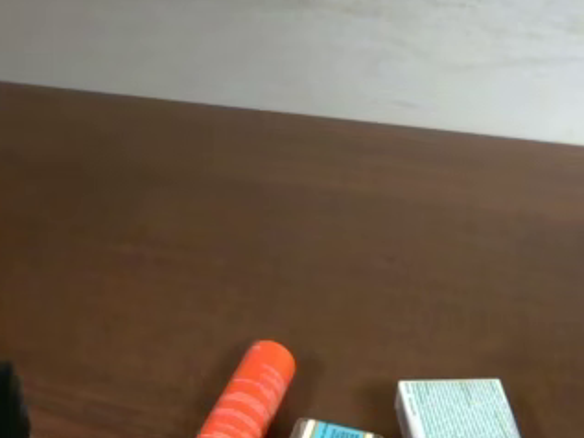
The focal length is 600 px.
* **measured depth of the spot at (415, 159):** 0.56 m.
* **closer to camera (the spot at (284, 251) vs the spot at (284, 149)):** The spot at (284, 251).
* **straight-line distance the spot at (284, 251) to the spot at (415, 159):** 0.19 m.
* **the spot at (549, 429) distance to camera:** 0.30 m.
* **sensor-to-spot at (310, 96) distance:** 0.63 m.
